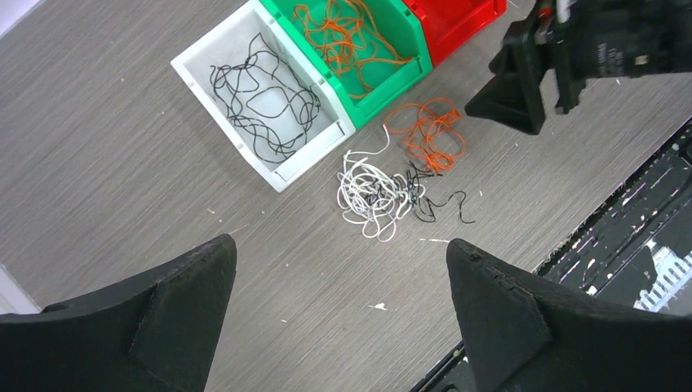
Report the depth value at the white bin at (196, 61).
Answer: Around 39.1cm.
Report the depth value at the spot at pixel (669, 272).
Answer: Around 43.5cm.
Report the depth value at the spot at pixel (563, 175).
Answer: Around 44.8cm.
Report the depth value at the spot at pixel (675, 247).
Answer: Around 43.6cm.
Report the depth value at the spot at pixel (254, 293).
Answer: Around 44.4cm.
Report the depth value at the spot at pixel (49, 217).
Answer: Around 45.4cm.
